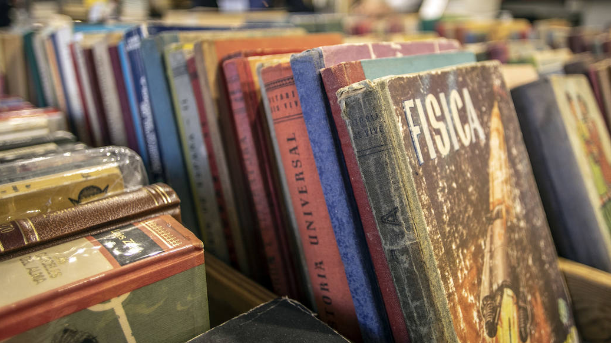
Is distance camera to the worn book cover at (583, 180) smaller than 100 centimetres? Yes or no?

yes

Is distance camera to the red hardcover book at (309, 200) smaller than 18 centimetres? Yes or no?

no

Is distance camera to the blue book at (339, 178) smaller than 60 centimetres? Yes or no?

yes

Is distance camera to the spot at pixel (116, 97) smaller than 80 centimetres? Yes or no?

yes

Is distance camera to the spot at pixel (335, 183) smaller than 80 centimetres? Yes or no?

yes

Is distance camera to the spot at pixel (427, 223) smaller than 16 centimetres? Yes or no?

no

